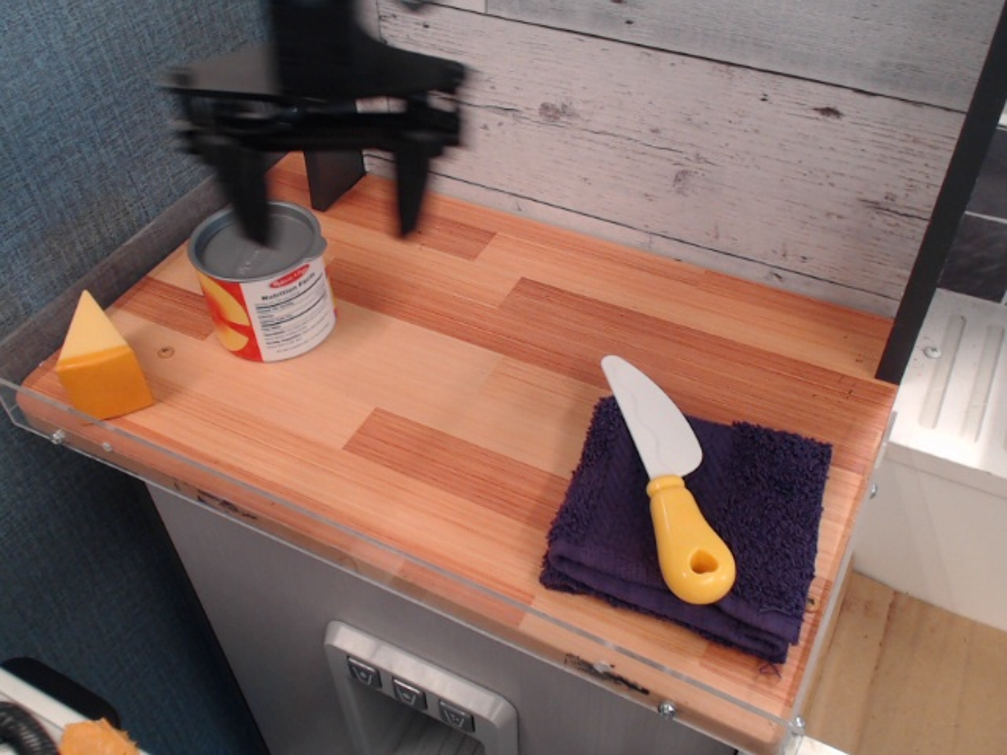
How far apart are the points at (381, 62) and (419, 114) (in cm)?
2.2
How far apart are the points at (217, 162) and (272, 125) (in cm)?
2.4
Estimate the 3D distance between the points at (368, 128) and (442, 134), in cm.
2.7
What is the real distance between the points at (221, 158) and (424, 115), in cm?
7.3
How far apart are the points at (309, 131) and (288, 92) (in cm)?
2.2
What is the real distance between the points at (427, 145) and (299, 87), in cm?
4.8
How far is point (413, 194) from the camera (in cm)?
35.6
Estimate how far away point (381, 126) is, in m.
0.343
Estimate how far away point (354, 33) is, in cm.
30.8
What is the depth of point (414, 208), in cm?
36.2
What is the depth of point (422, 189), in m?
0.355
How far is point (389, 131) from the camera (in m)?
0.344
